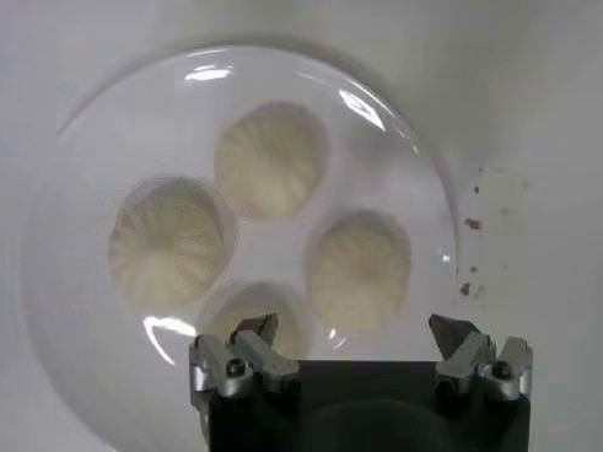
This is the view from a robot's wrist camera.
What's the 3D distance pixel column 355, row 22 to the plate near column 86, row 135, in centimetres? 21.9 centimetres
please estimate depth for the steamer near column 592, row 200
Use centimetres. I can't tell, because I don't see any steamer.
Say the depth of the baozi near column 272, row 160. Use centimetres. 31.3 centimetres
